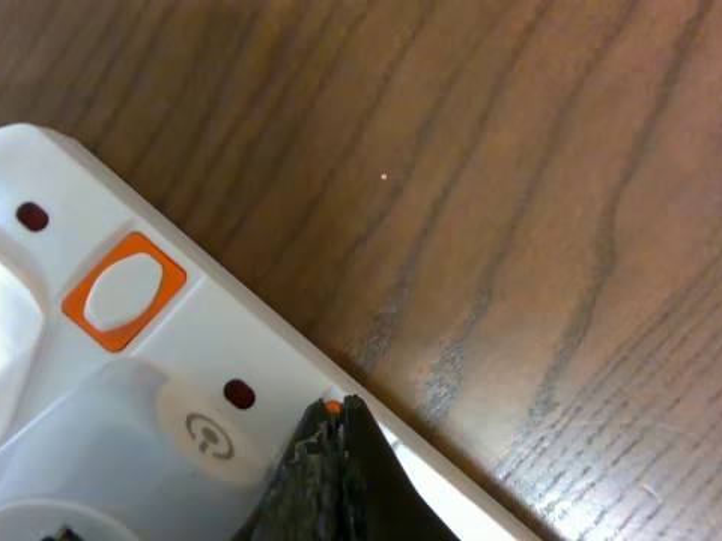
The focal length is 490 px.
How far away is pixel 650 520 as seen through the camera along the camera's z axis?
0.128 m

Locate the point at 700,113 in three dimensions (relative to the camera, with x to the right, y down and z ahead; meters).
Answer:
(0.077, -0.036, 0.119)

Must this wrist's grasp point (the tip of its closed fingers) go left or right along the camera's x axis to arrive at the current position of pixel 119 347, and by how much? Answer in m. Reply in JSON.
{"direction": "left", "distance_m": 0.038}

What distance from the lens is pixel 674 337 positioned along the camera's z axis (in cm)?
12.4

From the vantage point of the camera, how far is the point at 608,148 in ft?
0.389

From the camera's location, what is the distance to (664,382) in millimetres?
125

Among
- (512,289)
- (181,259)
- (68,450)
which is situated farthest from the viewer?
(512,289)

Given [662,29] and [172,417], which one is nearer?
[172,417]

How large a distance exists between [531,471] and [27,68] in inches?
6.24

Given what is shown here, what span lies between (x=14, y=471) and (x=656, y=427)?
0.445 ft

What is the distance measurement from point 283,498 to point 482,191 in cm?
8.3

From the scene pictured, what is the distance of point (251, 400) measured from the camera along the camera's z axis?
9.6 cm

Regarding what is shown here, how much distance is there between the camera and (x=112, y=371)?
0.076 meters

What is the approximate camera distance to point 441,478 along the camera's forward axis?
105 millimetres

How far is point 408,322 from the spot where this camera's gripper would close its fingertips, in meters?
0.039

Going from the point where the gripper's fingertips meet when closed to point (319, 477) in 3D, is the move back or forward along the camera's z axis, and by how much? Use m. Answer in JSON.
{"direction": "back", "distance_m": 0.027}

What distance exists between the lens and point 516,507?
126mm

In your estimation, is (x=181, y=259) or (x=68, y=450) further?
(x=181, y=259)

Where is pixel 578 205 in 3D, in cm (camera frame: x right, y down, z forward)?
(5.1, -1.5, 11.9)

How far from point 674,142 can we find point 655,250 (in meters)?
0.025

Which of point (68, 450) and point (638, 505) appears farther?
point (638, 505)

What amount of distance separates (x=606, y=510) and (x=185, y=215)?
0.417 feet

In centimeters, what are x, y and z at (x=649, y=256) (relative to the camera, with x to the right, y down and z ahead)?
(6.8, -0.3, 12.1)

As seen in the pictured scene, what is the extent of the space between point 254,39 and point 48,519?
0.338ft

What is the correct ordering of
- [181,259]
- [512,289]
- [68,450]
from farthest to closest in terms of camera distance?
[512,289] > [181,259] > [68,450]

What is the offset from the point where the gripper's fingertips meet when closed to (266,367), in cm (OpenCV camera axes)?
(-1.0, -1.4, 0.4)

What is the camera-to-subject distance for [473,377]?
0.122 metres
